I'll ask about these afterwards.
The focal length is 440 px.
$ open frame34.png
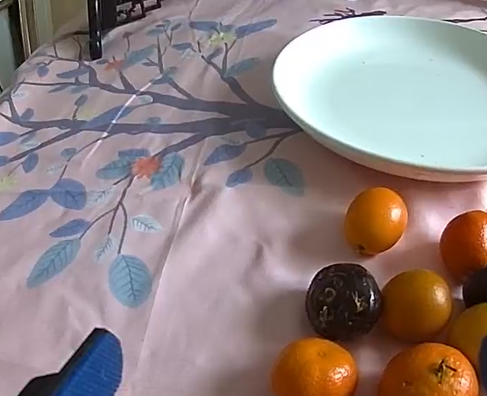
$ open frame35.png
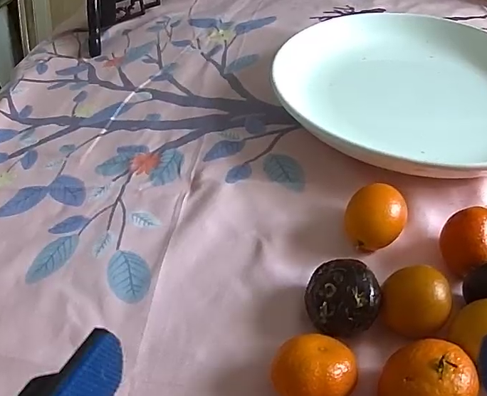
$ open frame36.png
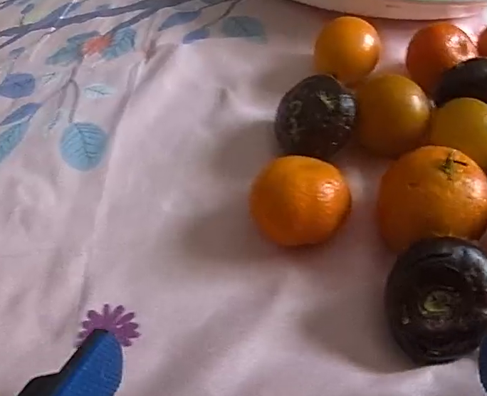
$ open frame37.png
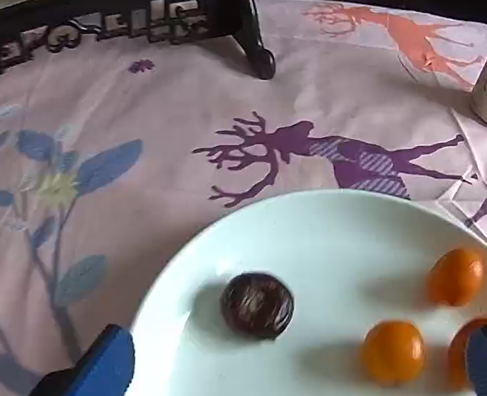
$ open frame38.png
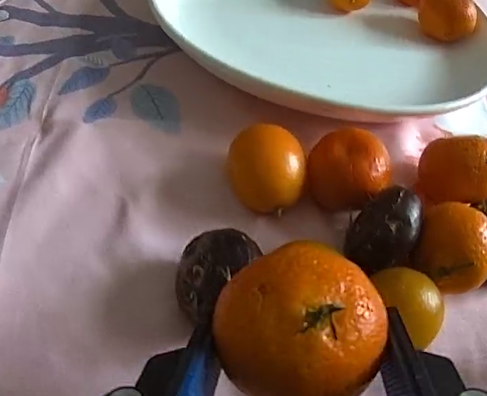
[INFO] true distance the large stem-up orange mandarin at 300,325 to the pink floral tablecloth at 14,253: 14.7cm
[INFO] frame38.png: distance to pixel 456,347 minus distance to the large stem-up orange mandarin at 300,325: 7.7cm
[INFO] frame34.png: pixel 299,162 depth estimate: 31.8cm
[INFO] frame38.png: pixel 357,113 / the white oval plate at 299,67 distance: 6.7cm
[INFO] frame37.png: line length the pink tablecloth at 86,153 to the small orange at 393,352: 26.6cm
